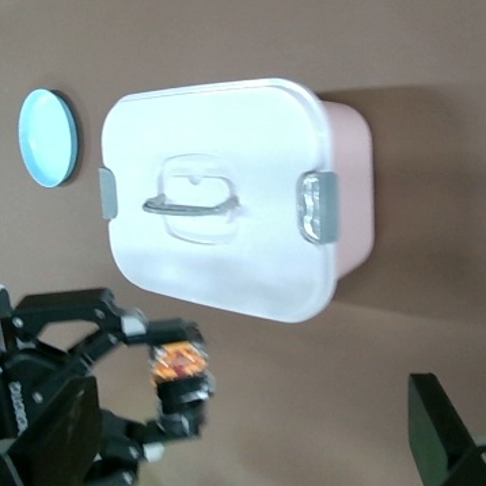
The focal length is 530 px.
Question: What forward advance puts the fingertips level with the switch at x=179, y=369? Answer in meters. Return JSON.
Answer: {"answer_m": 0.175}

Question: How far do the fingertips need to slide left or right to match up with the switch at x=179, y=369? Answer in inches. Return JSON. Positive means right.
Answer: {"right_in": -2.3}

